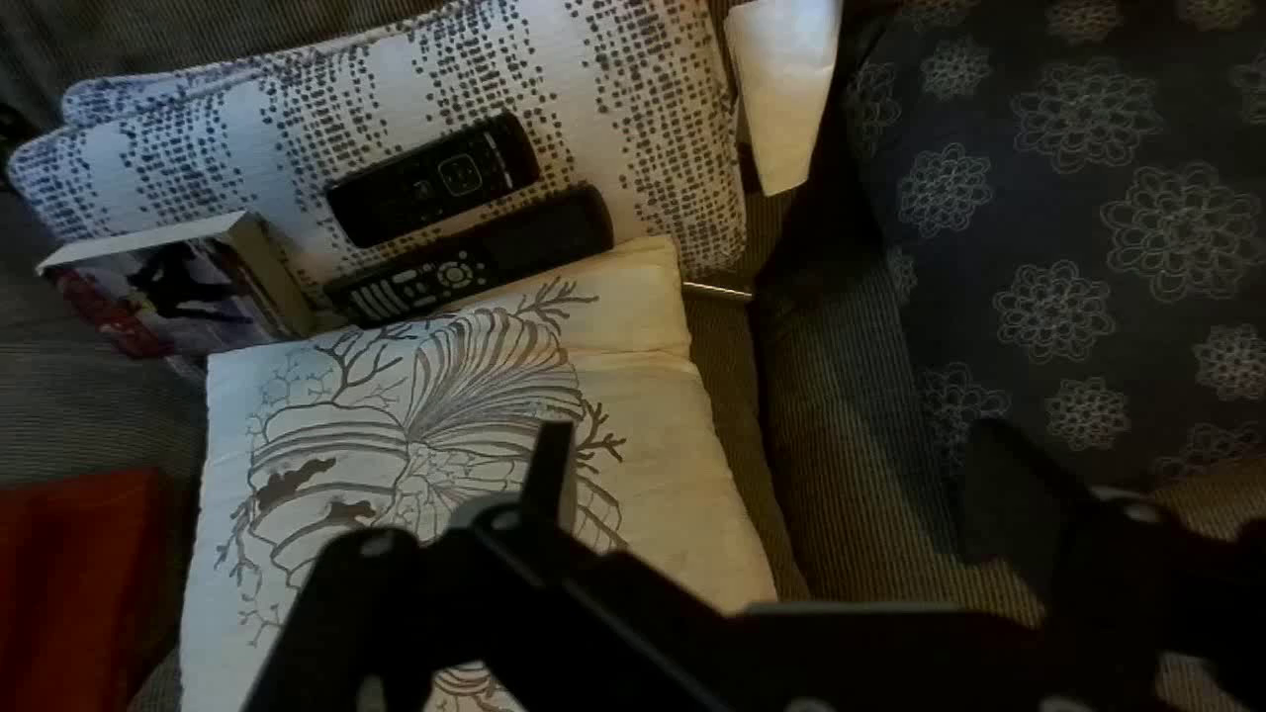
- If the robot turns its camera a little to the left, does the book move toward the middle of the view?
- Yes.
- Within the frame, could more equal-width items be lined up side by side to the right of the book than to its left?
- Yes.
